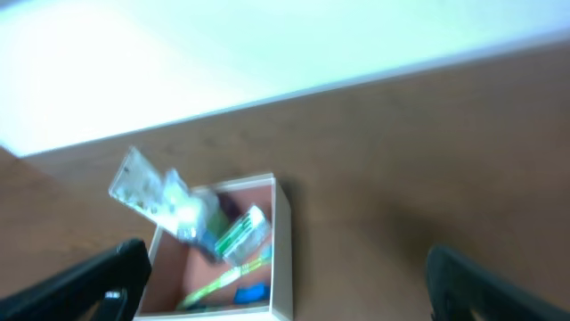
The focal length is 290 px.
Operator: What's the 3D distance the surface at (321,139) to the surface at (162,14) in cm? Digits only.
Robot: 39.7
Operator: What's the 3D distance the surface at (33,275) to the surface at (197,241) in cm? Digits only.
Robot: 43.1
Operator: What's the 3D distance the surface at (424,197) to the surface at (64,127) in cm? Digits only.
Robot: 94.0
Operator: Estimate how far from the lens the surface at (306,96) is. Give it in cm. Digits only.
Robot: 69.7
Operator: Please tell me the depth of the surface at (321,139) as seen from the camera. Give it in cm. Digits only.
Robot: 59.0
Operator: Guess how far the surface at (197,241) is from the lens. Give it in cm. Digits only.
Robot: 40.4
Operator: Could you check if the surface at (33,275) is closer to the camera than 40 centimeters? (Y/N)
Robot: N.
